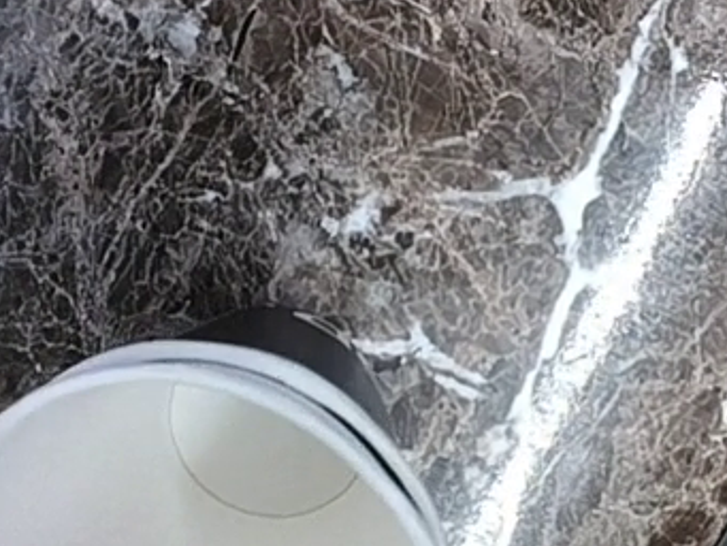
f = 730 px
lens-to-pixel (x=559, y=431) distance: 23.2 centimeters.
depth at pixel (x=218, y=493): 22.5 centimeters.
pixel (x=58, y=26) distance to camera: 21.8 centimeters.
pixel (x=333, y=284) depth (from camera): 22.7 centimeters.
